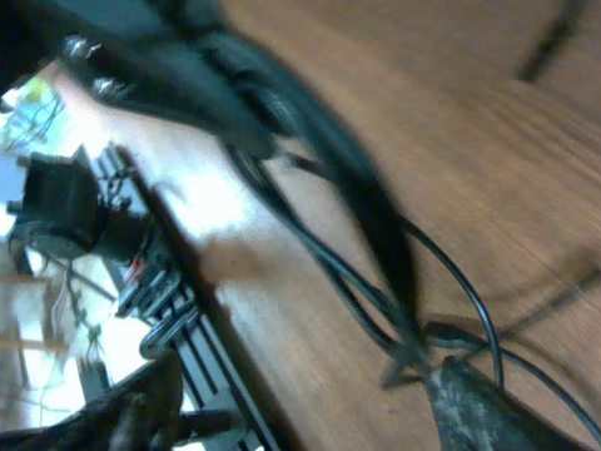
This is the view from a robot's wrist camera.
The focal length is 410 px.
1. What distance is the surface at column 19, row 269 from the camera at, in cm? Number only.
224.0
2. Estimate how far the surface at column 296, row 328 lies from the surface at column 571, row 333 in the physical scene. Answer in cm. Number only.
22.4
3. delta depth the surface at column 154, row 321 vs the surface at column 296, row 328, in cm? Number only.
7.5
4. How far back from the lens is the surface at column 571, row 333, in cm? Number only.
27.5
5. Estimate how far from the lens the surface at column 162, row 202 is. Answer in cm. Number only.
54.3
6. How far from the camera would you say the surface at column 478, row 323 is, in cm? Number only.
30.7
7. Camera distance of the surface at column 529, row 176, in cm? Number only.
32.1
